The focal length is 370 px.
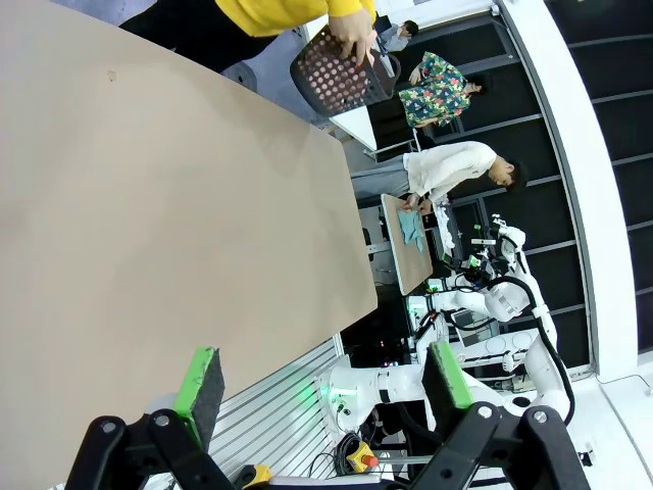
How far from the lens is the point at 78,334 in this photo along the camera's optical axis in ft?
1.10

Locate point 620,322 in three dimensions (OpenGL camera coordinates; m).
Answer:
(3.291, -0.795, -3.140)

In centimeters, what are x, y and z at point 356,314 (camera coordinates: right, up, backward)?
(8.9, -18.4, -105.0)

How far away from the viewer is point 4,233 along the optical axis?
10.79 inches

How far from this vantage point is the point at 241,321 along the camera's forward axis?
0.60 m

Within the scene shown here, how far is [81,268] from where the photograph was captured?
358 mm

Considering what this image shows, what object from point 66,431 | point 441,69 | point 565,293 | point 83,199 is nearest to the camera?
point 66,431

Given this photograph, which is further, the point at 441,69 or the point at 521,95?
the point at 521,95

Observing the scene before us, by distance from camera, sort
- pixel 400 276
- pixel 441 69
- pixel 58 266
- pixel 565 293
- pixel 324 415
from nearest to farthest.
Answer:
pixel 58 266 → pixel 324 415 → pixel 400 276 → pixel 441 69 → pixel 565 293

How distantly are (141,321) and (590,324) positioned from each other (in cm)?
454.1

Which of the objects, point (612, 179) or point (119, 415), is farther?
point (612, 179)

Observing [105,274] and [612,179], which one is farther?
[612,179]

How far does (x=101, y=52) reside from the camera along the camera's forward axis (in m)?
0.41

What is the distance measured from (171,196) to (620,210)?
4.37 meters

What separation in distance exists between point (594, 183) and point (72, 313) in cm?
443.4

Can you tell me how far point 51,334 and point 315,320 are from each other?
0.59 meters

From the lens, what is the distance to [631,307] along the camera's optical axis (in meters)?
3.09

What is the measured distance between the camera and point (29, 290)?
29.2 cm

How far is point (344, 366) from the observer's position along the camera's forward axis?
3.800ft

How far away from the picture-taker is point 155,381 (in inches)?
16.44

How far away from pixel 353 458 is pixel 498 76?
4395 millimetres

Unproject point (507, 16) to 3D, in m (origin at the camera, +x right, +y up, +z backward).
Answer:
(2.261, 2.906, -3.559)

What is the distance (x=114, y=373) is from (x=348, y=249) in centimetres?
81.3
